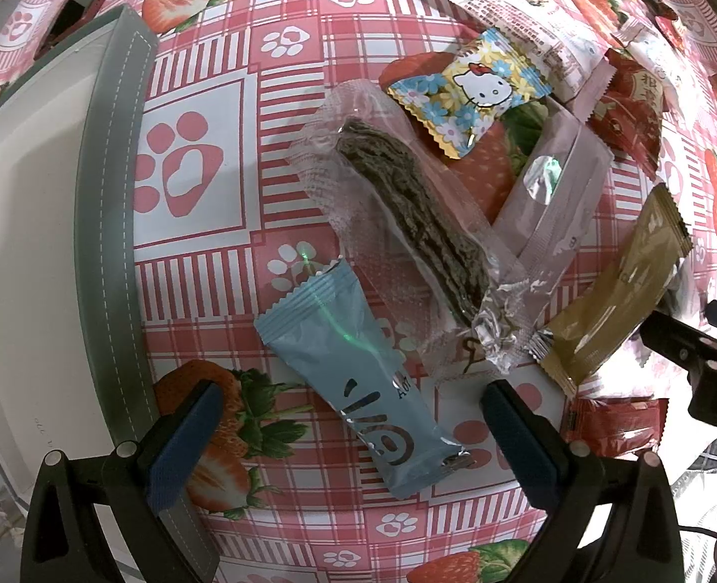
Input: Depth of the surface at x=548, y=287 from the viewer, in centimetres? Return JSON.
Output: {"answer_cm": 9.8}
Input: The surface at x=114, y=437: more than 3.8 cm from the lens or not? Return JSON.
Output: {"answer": true}
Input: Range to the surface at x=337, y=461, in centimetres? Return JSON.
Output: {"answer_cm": 11.4}
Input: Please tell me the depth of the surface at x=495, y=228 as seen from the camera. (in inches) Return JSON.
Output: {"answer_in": 3.8}
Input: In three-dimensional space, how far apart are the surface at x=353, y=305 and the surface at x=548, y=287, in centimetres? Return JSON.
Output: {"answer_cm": 7.1}
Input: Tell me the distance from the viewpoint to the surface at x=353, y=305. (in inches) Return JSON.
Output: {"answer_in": 3.9}
